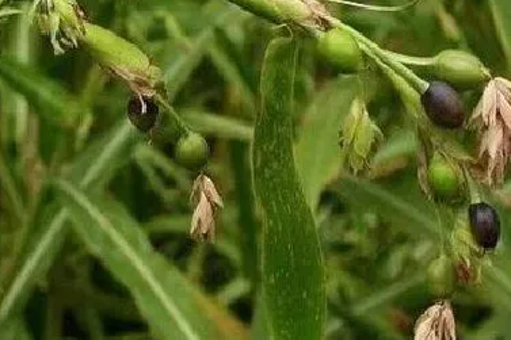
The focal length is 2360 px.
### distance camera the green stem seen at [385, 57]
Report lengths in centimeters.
40.9 centimeters

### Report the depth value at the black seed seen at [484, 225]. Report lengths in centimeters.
42.4 centimeters

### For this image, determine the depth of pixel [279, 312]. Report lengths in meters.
0.482 meters

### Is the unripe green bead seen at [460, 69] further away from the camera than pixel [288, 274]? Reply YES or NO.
NO

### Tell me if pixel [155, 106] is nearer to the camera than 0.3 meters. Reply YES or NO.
NO

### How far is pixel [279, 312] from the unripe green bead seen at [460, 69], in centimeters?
8.9 centimeters

